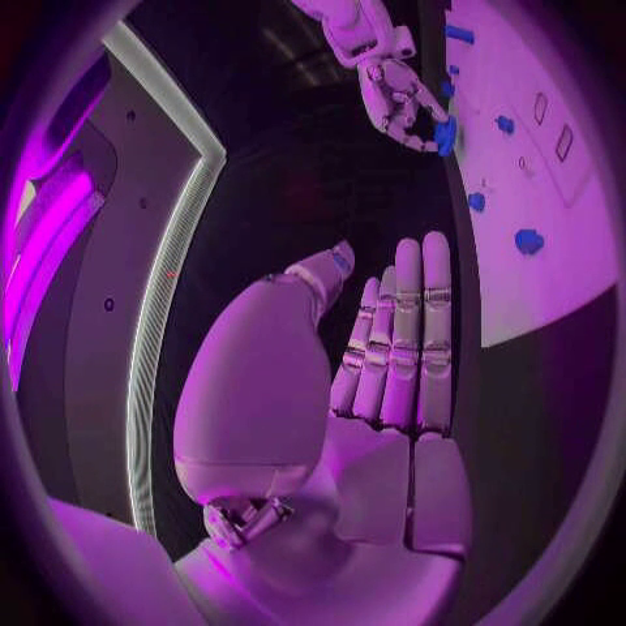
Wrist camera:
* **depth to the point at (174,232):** 4.2 feet
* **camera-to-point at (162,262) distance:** 4.0 feet
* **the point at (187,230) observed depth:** 4.5 feet
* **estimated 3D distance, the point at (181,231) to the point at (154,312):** 2.1 feet
